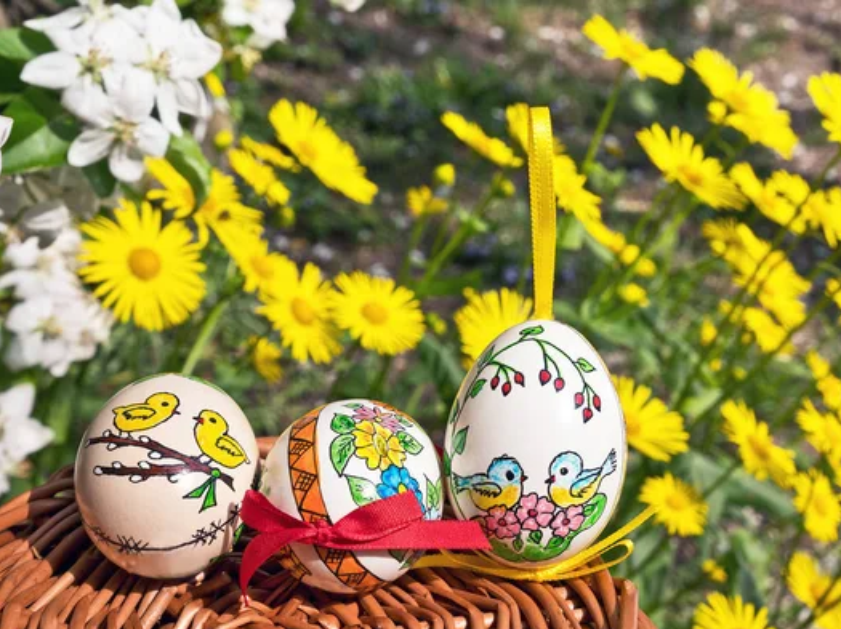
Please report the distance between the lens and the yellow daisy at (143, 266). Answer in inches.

19.1in

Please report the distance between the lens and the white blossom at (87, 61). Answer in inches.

19.0in

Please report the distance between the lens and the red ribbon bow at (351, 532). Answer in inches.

16.0in

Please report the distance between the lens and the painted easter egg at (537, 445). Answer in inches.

16.4in

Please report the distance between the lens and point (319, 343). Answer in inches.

19.8in

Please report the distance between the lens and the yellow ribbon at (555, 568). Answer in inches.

17.1in

